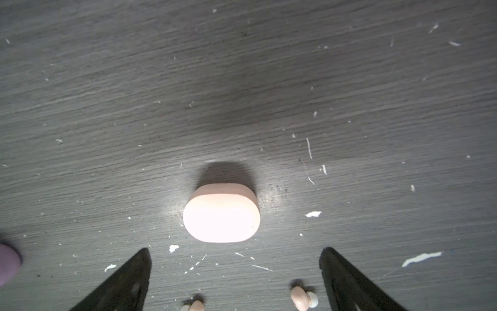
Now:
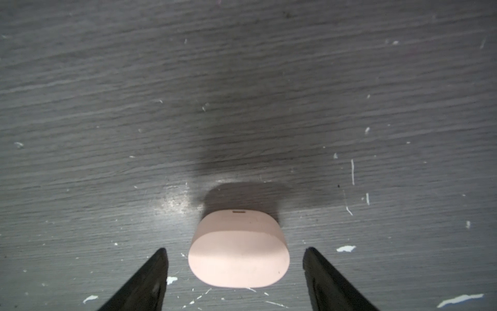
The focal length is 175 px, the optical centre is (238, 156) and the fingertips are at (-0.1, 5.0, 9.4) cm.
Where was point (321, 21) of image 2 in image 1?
[268, 36]
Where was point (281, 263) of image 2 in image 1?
[254, 220]
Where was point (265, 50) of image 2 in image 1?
[231, 60]
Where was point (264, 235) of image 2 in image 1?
[238, 196]
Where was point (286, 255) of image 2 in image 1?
[257, 213]
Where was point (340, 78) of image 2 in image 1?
[288, 76]
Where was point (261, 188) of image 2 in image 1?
[239, 165]
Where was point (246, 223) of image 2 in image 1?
[225, 189]
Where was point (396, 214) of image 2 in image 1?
[350, 182]
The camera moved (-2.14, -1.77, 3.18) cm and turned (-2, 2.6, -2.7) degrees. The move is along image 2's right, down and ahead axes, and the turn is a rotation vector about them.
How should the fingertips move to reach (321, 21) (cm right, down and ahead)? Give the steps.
Match in image 1: (268, 36)
Lens distortion: small
Corrected for the turn = (268, 36) rotated by (2, -2.6, 2.7) degrees = (266, 29)
Parallax in x = 266 - 321 = -55 px
Pixels from centre = 266 - 238 = 28 px
Depth = (focal length * move right - pixels from centre * move ahead) / parallax = (175 * (-2.14) - 28 * 3.18) / (-55) = (-374.5 - 89.04) / (-55) = -463.54 / (-55) = 8.4 cm
Right of the camera: about 4.0 cm
Down from the camera: about -6.1 cm
Offset = (right, down, depth) - fingertips = (4.0, -6.1, 8.4) - (-0.1, 5.0, 9.4) = (4.1, -11.1, -1.0) cm
Between the fingers? no
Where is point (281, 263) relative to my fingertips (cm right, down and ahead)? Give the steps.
Match in image 1: (254, 220)
Lens distortion: small
Corrected for the turn = (254, 220) rotated by (2, -2.6, 2.7) degrees = (243, 213)
Parallax in y = 213 - 263 = -50 px
Pixels from centre = 213 - 156 = 57 px
Depth = (focal length * move down - pixels from centre * move ahead) / parallax = (175 * (-1.77) - 57 * 3.18) / (-50) = (-309.75 - 181.26) / (-50) = -491.01 / (-50) = 9.8 cm
Right of the camera: about 2.4 cm
Down from the camera: about 5.6 cm
Offset = (right, down, depth) - fingertips = (2.4, 5.6, 9.8) - (-0.1, 5.0, 9.4) = (2.5, 0.6, 0.4) cm
Between the fingers? maybe
